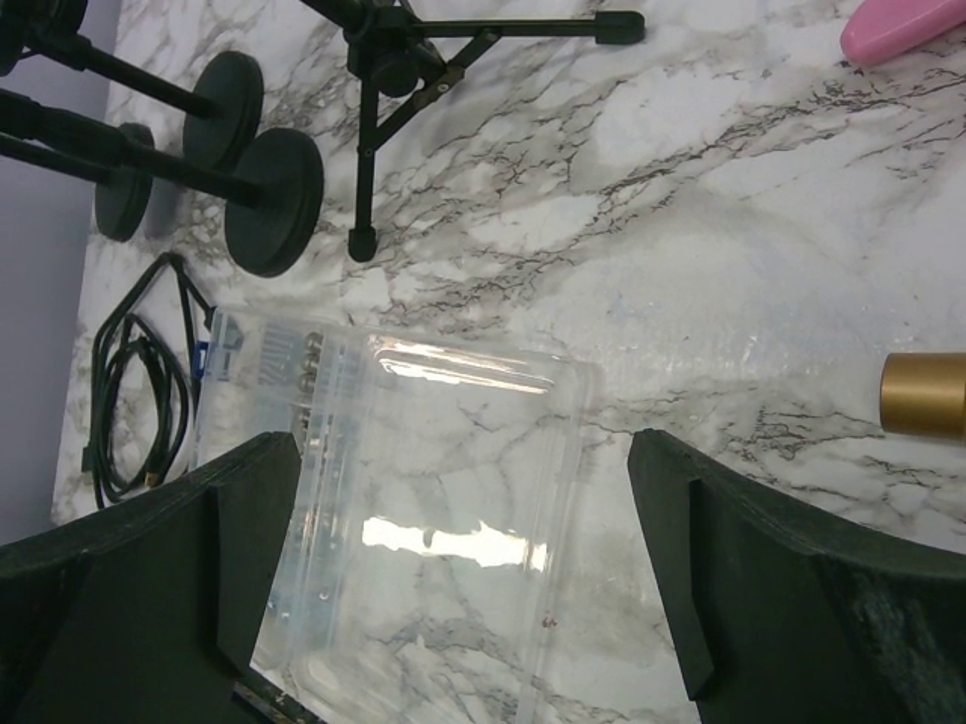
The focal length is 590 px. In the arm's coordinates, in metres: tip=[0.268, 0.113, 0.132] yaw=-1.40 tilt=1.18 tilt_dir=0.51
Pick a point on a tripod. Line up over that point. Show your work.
Tripod: at (394, 56)
Where the gripper would land: (657, 453)
Gap right in the image ≈ -0.090 m
Gap up in the image ≈ 0.189 m
Image right, in the arm's axes = (cos(yaw), sin(yaw)) = (cos(-1.40), sin(-1.40)) = (0.170, -0.985)
Image up, in the arm's axes = (-sin(yaw), cos(yaw)) = (0.985, 0.170)
Move = gap right × image right + gap up × image up = -0.090 × (0.170, -0.985) + 0.189 × (0.985, 0.170) = (0.171, 0.121) m
Target = tip + move = (0.268, 0.113) + (0.171, 0.121) = (0.439, 0.234) m
Length of the move = √(0.171² + 0.121²) = 0.209 m
Lined up to begin with (within 0.02 m)? 0.209 ≥ 0.02, so no
